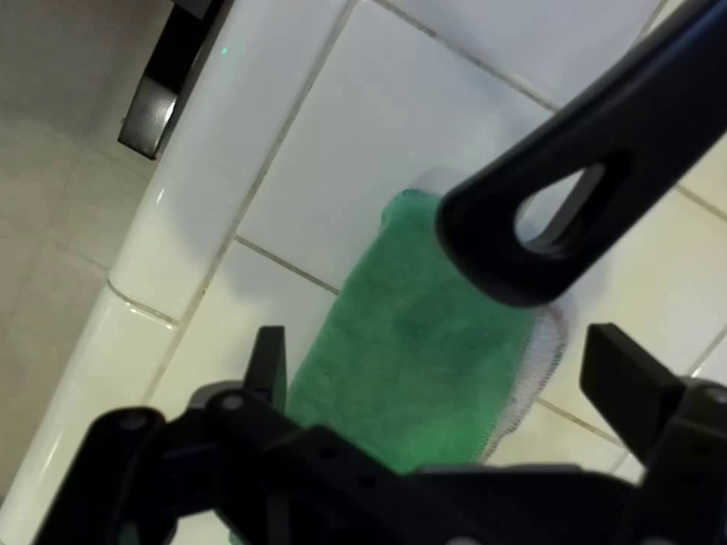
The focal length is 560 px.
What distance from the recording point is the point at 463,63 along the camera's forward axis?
0.225 metres

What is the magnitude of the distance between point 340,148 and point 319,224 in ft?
0.110

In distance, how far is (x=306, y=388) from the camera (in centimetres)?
25.0

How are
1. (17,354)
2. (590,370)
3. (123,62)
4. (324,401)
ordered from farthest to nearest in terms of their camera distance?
(17,354)
(123,62)
(324,401)
(590,370)

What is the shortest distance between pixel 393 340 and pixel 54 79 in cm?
111.9

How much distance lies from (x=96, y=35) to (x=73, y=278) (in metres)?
0.518

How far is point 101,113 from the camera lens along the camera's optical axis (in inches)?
43.27

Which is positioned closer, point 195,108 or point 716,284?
point 195,108

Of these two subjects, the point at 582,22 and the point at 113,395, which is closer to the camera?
the point at 582,22

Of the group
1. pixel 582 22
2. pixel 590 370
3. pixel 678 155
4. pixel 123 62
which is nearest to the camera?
pixel 678 155

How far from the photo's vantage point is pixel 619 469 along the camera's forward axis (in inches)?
11.24

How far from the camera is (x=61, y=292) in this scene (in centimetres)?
122.3

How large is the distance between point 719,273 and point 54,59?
1185 millimetres

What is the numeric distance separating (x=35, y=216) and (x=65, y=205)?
73mm

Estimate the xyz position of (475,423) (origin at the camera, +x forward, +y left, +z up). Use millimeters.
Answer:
(257, -51, -69)

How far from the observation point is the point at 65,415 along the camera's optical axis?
0.264m

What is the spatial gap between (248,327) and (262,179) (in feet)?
0.225

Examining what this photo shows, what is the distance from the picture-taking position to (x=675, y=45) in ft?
0.376

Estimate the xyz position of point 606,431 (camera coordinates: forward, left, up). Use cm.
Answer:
(27.9, -11.9, -7.8)

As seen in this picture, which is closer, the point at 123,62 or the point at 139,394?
the point at 139,394

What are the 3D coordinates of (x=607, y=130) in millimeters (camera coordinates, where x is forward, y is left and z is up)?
(119, -51, 30)

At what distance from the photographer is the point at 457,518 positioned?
7.5 centimetres

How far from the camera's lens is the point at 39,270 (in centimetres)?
120.1
